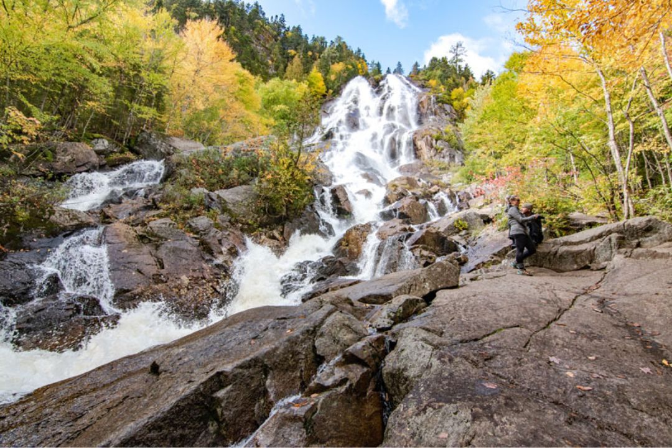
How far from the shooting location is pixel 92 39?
11.0 meters

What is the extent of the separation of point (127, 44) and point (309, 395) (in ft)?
58.4

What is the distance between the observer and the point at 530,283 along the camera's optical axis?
5359 millimetres

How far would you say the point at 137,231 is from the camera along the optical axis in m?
8.74

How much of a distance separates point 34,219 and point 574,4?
44.7 ft

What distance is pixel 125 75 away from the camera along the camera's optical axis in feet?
48.2

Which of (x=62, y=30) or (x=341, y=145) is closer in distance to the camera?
(x=62, y=30)

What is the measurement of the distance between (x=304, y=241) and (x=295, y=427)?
10146 millimetres

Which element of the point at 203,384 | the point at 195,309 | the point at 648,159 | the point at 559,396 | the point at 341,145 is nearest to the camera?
the point at 559,396

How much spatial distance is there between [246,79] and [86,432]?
2357cm

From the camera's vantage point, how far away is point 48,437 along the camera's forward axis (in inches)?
118

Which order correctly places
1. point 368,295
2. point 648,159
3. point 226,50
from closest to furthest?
point 368,295, point 648,159, point 226,50

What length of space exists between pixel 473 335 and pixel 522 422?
138cm

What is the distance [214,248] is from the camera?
9.68 metres

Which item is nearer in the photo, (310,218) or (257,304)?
(257,304)

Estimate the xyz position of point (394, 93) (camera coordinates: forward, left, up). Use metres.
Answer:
(41.09, -8.55, 19.16)

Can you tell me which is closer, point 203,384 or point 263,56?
point 203,384

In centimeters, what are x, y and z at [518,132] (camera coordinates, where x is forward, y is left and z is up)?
(1235, -807, 405)

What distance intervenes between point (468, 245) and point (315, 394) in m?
9.15

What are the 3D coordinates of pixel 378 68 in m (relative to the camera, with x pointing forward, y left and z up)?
(57.91, -8.70, 32.15)

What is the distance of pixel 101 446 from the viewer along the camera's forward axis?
255cm

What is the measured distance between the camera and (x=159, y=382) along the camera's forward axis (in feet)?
11.5

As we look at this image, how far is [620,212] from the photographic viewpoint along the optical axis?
7539 millimetres
